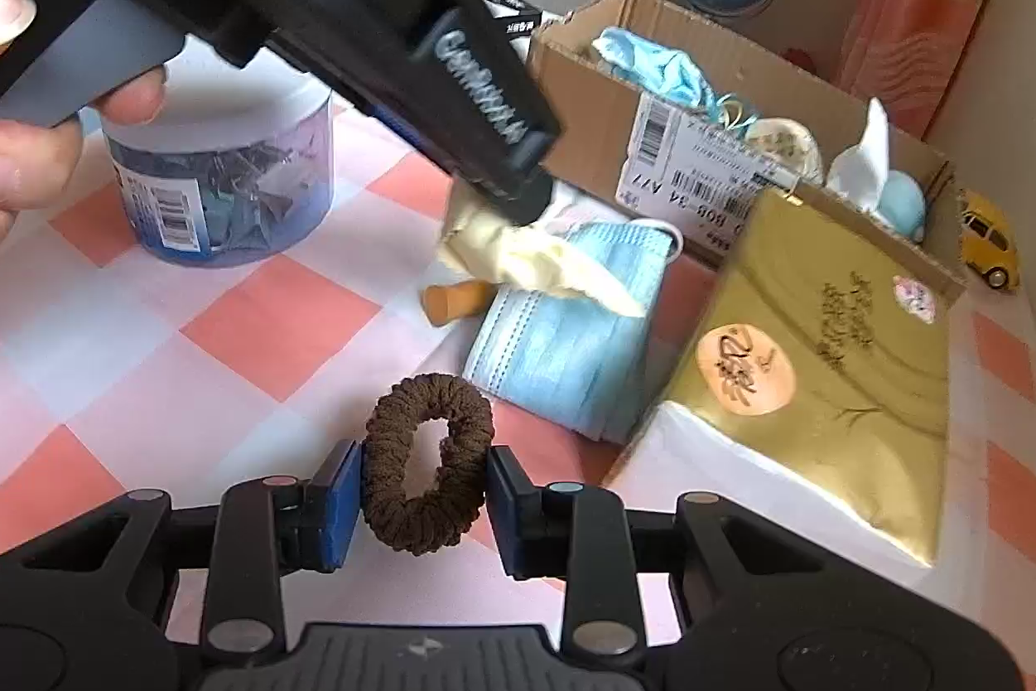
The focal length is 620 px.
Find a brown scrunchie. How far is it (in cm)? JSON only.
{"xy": [429, 522], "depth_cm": 12.1}
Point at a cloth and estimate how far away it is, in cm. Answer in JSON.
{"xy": [84, 369], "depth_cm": 20.4}
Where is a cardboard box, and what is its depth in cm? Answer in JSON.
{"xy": [599, 114], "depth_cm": 26.0}
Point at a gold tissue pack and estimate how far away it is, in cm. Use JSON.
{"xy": [816, 358], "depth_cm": 15.4}
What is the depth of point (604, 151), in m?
0.270
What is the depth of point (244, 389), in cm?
20.5
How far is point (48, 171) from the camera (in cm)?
9.6
